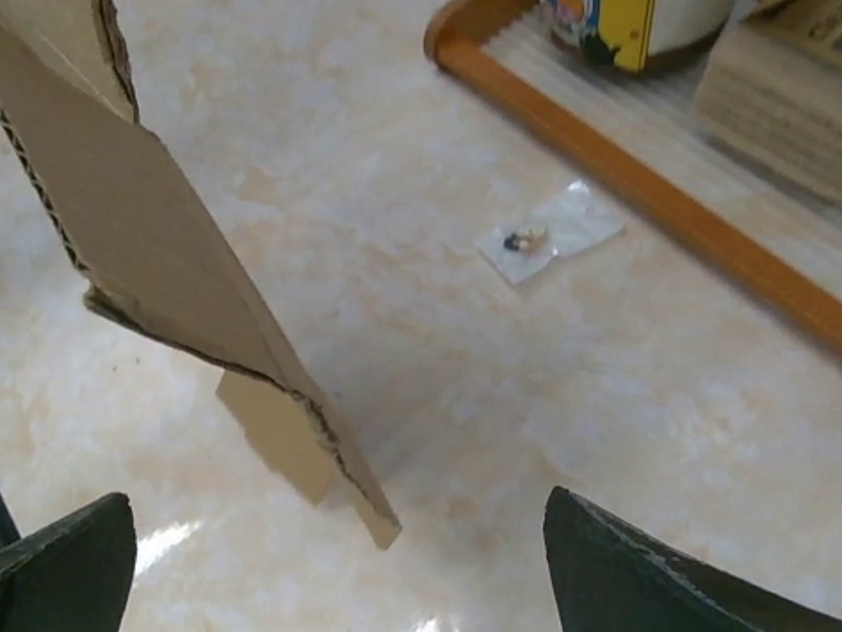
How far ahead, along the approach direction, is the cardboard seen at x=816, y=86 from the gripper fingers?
26.4 cm.
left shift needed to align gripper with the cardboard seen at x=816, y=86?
No.
